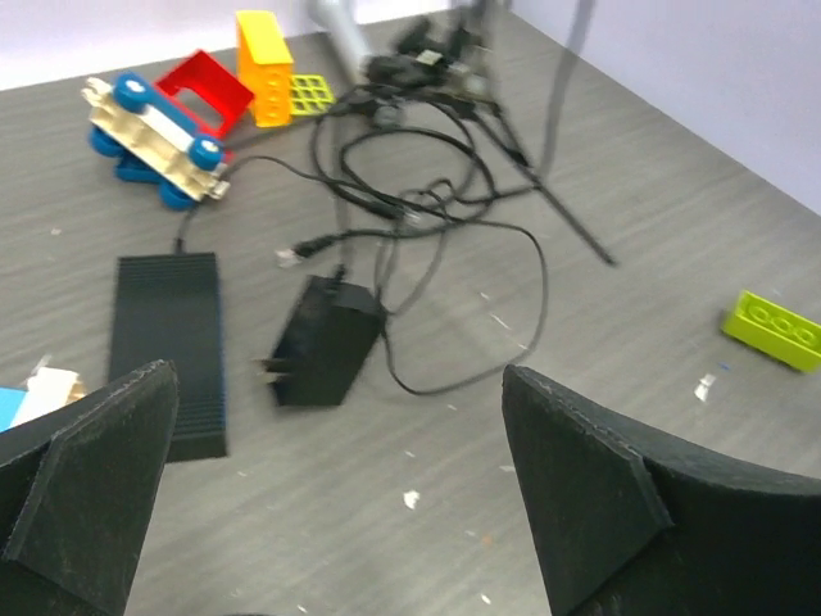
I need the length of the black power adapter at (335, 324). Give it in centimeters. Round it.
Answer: I make the black power adapter at (335, 324) about 8 cm.
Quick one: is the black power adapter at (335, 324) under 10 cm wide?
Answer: Yes.
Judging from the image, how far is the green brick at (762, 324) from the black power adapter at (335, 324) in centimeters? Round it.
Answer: About 33 cm apart.
